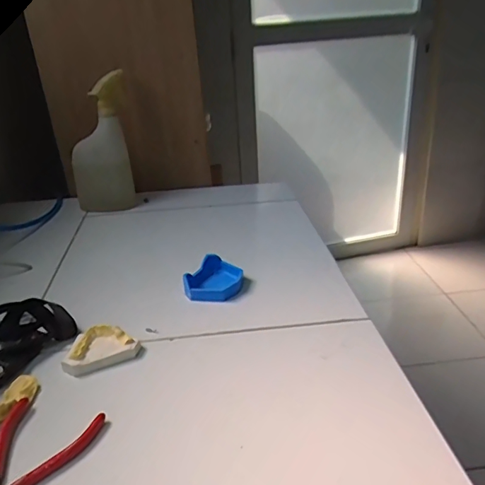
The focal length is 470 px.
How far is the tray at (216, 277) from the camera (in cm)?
62.7
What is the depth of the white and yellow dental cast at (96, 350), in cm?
50.7
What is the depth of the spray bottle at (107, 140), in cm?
87.3
